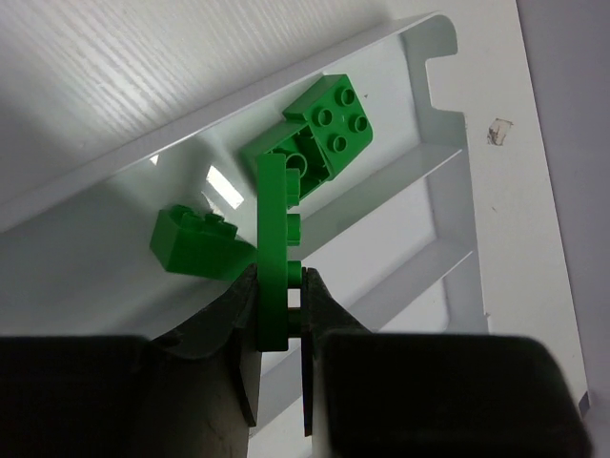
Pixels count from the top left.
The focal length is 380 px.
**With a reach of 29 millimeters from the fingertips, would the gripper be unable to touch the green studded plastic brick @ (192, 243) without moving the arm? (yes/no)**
Yes

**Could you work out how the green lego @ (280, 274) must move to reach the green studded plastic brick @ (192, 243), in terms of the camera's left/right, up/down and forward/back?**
38 millimeters to the left, 9 millimeters up, 32 millimeters forward

